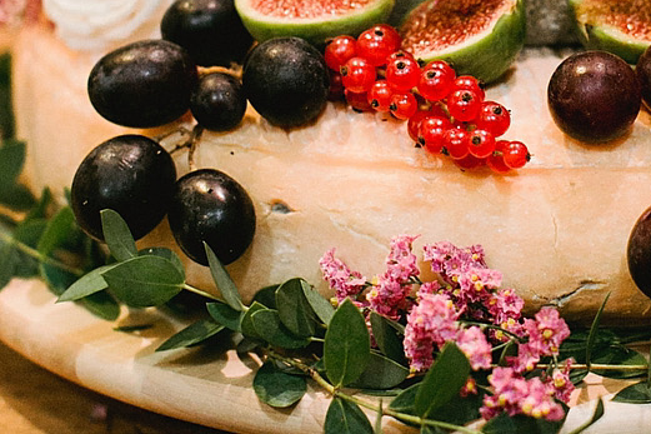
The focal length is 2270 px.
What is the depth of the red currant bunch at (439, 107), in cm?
62.0
